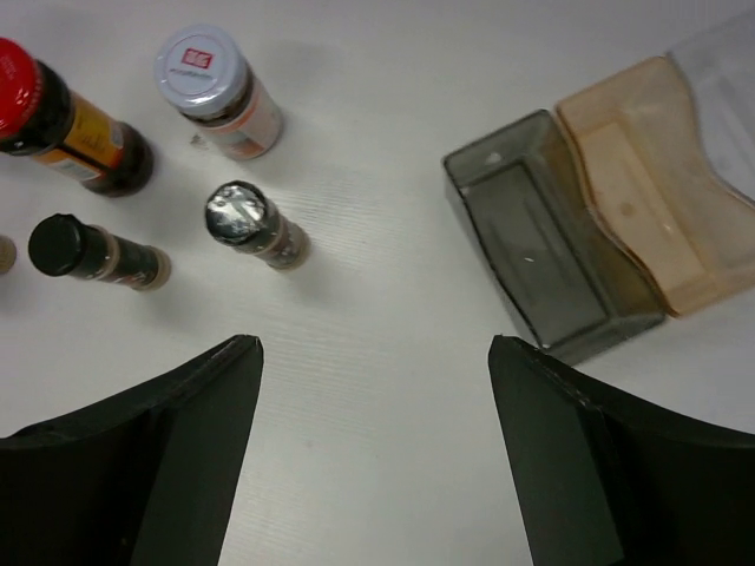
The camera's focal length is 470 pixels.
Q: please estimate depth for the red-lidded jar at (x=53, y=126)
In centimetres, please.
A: That's 30.4 cm.
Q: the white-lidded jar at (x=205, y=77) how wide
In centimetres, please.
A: Close to 5.6 cm.
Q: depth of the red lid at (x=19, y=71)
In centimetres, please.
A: Somewhere near 28.2 cm.
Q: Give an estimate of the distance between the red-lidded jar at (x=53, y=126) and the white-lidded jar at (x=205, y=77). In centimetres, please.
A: It's about 10.5 cm.
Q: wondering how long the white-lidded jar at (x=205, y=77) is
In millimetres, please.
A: Roughly 105 mm.
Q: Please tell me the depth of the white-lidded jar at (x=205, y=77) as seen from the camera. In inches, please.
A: Looks like 12.1 in.
